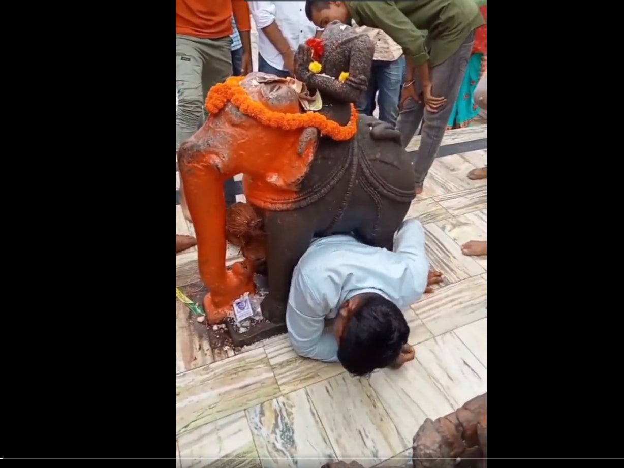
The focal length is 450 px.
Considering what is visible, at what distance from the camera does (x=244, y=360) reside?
4.59 feet

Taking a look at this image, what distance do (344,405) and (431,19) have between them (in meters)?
1.40

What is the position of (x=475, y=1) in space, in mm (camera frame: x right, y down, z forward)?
(662, -944, 1813)

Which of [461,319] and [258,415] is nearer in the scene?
[258,415]

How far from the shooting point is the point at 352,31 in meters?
1.09

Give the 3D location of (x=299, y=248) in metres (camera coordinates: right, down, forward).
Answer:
(-0.04, 0.04, 1.30)

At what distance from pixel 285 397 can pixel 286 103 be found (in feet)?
2.69

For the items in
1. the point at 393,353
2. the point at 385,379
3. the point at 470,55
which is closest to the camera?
the point at 393,353

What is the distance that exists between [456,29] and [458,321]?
3.62ft

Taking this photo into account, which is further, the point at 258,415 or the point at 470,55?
the point at 470,55

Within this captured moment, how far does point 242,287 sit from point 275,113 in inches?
25.4

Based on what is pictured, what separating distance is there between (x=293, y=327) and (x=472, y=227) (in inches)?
43.4

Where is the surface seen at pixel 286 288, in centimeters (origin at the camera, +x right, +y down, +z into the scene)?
(-8, 17, 138)

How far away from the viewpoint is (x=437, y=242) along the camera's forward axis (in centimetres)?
195

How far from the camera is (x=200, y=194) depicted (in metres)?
1.19

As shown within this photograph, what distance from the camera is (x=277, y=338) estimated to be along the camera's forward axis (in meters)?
1.47

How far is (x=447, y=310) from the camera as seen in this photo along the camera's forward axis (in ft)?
5.25

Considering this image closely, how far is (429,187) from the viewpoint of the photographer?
92.4 inches

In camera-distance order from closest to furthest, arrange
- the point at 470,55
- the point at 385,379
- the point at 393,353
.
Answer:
the point at 393,353, the point at 385,379, the point at 470,55

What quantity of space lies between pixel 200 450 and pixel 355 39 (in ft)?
3.66

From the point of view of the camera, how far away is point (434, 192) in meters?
2.31

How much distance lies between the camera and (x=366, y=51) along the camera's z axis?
1.07 meters

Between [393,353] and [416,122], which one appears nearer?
[393,353]
